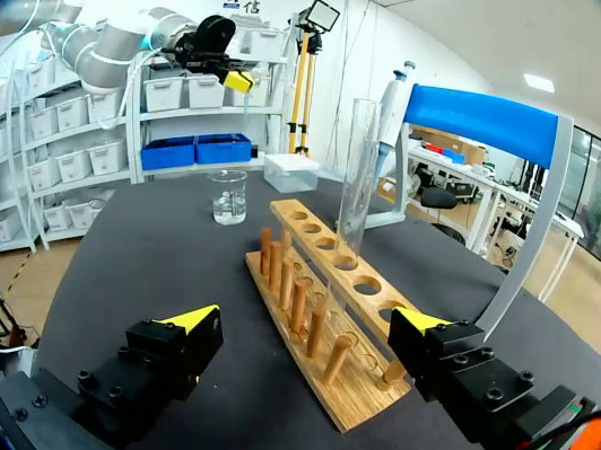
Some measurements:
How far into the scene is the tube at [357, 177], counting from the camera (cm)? 15.7 cm
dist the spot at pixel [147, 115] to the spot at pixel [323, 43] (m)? 1.902 m
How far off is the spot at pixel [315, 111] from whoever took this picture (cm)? 235.7 cm
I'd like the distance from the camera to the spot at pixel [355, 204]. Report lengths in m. 0.167 m
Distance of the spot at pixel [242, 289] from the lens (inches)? 10.7 in
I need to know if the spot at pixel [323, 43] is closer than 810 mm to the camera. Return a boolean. False
